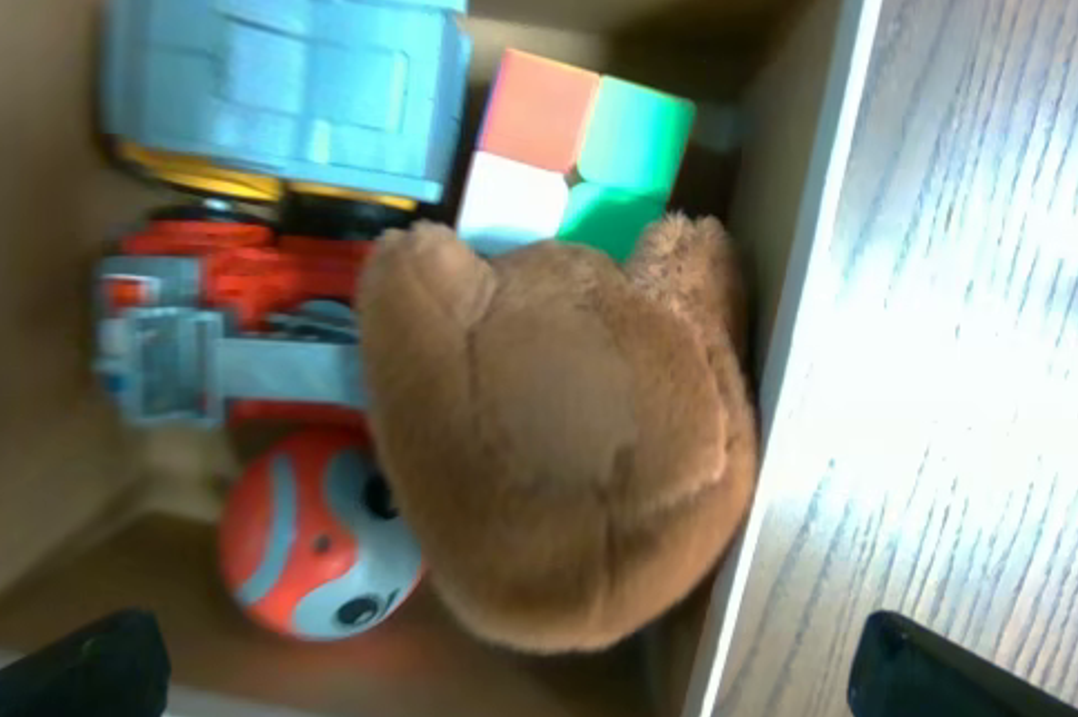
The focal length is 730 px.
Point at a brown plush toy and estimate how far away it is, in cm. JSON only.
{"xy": [564, 413], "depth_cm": 13.7}
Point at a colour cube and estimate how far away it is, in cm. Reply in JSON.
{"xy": [584, 134], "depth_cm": 17.4}
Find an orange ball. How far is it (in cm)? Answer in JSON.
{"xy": [321, 557], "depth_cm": 18.0}
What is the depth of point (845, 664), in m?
0.253
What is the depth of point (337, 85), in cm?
16.7
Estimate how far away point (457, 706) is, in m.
0.182
